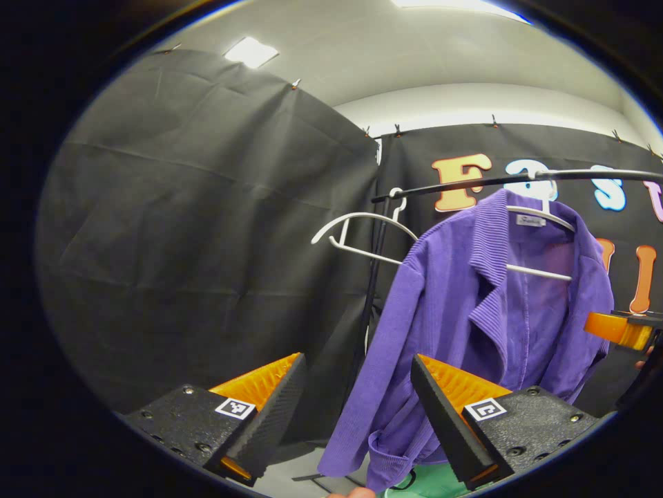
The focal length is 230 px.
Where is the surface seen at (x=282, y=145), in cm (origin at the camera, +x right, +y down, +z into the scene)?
(-19.1, -42.1, 70.8)

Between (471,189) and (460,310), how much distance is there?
73.3 cm

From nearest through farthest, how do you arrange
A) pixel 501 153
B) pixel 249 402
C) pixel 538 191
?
1. pixel 249 402
2. pixel 538 191
3. pixel 501 153

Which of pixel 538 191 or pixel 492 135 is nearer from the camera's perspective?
pixel 538 191

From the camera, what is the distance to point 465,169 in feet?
2.416

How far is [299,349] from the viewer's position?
2.415 ft

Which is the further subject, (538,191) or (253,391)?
(538,191)

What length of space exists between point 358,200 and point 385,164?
0.308m

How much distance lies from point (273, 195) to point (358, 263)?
0.499 meters

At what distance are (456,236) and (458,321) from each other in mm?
108

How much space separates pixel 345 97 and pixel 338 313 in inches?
100.69

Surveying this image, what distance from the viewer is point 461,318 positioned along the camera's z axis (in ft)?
0.613

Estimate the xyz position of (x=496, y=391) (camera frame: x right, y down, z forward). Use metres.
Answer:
(0.076, 0.080, 0.062)

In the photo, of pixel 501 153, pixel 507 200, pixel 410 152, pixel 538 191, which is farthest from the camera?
pixel 410 152

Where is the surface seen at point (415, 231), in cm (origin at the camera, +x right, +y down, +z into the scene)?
(34.7, -8.5, 86.8)

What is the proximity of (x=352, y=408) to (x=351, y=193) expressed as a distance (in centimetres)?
89.8

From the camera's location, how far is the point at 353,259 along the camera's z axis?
945 mm

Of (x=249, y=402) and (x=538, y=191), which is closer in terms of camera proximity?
(x=249, y=402)

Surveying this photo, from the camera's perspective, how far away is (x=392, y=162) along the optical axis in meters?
1.024

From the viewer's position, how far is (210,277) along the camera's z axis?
1.840ft

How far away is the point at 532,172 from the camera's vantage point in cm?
20.4

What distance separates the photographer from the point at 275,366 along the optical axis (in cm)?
11.7

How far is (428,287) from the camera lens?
216 mm
